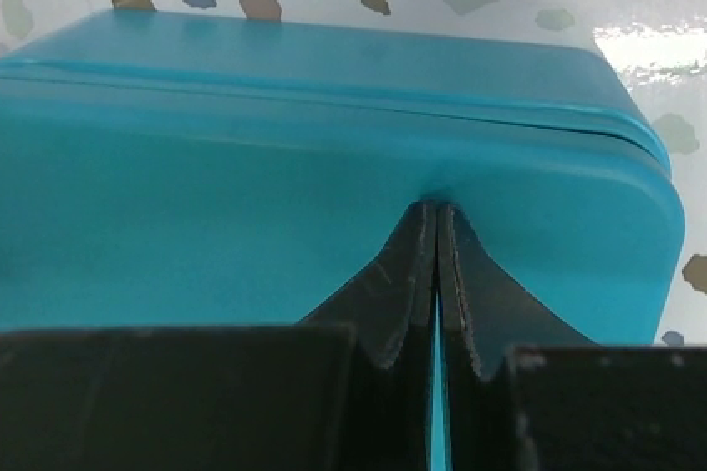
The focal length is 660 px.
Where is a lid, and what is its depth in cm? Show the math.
Pixel: (465, 79)
Endpoints: (52, 35), (637, 111)
Size in pixels = sqrt((637 - 52)**2 + (111 - 35)**2) = 590 px
Real size ~ 15.7 cm
Distance = focal length * real size / size in pixels = 660 * 15.7 / 590 = 17.6 cm
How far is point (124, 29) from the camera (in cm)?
18.6
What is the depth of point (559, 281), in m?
0.154
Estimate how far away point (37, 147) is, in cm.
14.7
